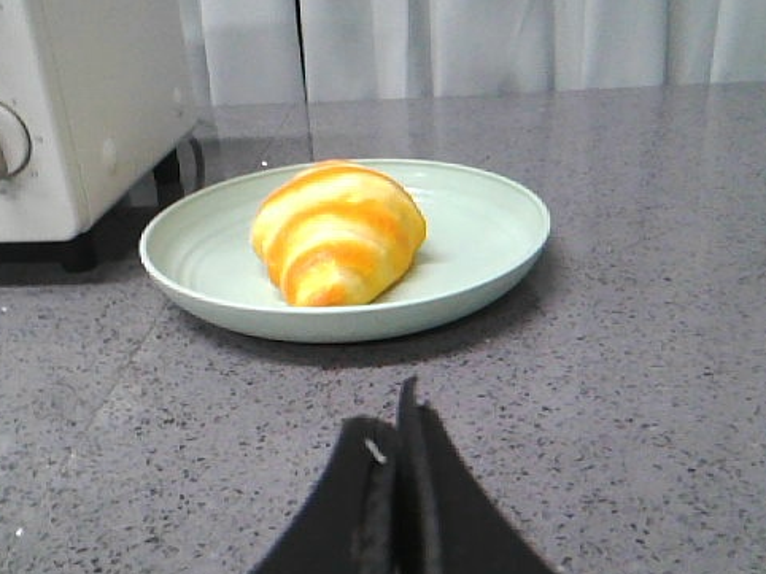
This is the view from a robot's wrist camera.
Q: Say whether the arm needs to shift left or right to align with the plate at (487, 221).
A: right
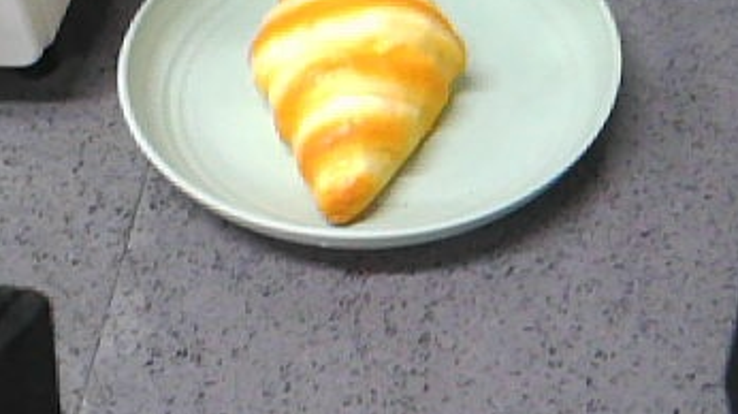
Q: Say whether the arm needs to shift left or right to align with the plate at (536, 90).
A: right
